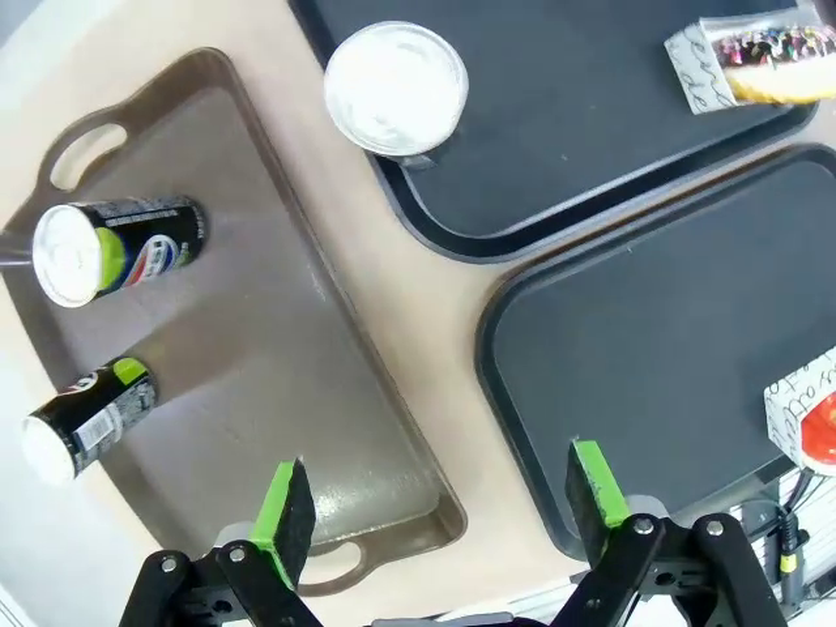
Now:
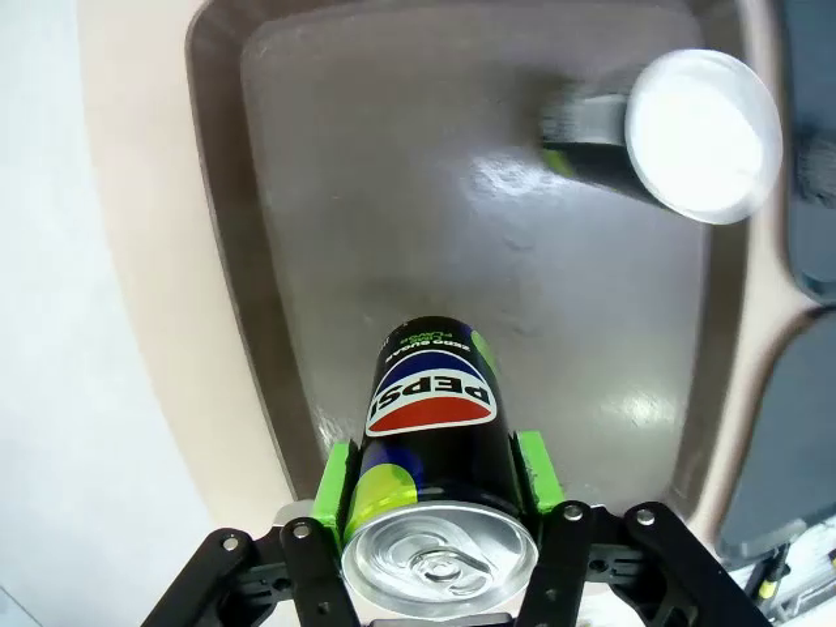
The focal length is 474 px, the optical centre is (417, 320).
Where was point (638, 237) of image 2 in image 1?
[254, 284]
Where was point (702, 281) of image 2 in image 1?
[333, 297]
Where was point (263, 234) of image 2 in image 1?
[69, 358]
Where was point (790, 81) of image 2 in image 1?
hidden
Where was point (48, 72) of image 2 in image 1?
out of view
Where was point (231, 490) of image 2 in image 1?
[131, 530]
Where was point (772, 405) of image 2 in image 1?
[523, 387]
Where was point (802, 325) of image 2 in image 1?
[513, 292]
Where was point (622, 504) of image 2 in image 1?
[398, 512]
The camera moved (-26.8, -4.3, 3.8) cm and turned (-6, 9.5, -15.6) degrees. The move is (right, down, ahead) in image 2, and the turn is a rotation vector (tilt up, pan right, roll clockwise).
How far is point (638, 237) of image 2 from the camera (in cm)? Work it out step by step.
Match in image 1: (254, 284)
Lens distortion: too large to triangulate
Estimated depth ~ 24.4 cm
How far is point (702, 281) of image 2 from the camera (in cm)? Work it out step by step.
Match in image 1: (333, 297)
Lens distortion: too large to triangulate
Estimated depth ~ 25.4 cm
